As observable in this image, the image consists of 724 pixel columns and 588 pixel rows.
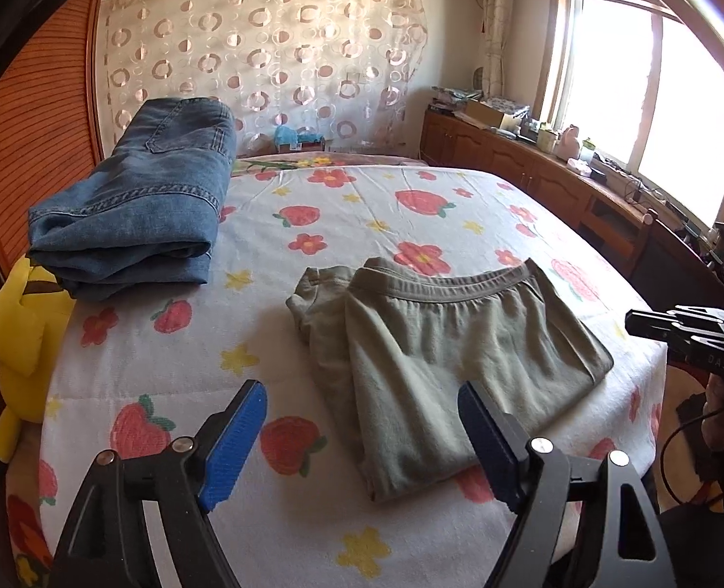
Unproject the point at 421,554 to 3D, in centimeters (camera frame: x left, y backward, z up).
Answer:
(-2.8, -9.6, -11.9)

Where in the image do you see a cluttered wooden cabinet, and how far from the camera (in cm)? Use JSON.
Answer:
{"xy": [538, 164], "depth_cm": 121.6}

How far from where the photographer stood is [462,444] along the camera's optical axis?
12.6cm

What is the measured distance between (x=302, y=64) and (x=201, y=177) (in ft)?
6.192

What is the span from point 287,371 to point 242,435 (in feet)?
0.266

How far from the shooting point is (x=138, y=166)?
7.00 inches

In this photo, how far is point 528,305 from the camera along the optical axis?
20.6 centimetres

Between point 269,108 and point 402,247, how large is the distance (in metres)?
1.868

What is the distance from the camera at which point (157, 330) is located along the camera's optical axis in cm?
17.5

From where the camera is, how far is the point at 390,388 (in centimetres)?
14.1

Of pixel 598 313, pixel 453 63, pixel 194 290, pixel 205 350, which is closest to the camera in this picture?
pixel 205 350

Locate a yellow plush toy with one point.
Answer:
[21, 333]

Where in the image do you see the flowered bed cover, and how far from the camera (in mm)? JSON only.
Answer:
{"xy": [369, 217], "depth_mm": 314}

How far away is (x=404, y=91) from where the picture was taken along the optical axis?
173.7 cm

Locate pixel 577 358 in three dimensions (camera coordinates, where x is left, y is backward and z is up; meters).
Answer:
(-0.160, -0.177, -0.046)

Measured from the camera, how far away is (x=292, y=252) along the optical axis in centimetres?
25.4

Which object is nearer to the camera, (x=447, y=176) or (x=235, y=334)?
(x=235, y=334)

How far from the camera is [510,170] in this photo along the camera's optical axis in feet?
4.576

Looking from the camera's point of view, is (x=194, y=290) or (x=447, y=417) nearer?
(x=447, y=417)

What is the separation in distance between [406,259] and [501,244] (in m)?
0.132
